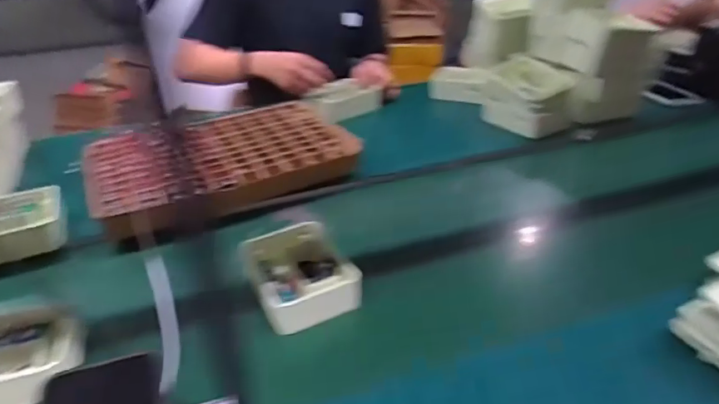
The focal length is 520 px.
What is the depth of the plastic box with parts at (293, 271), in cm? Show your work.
Endpoints: (262, 309), (360, 270)
Physical size ≈ 13.2 cm
Size in the image = √((360 − 262)² + (309 − 270)²) = 105 px
Distance from the camera = focal length × physical size / size in the image = 520 × 13.2 / 105 = 65.4 cm
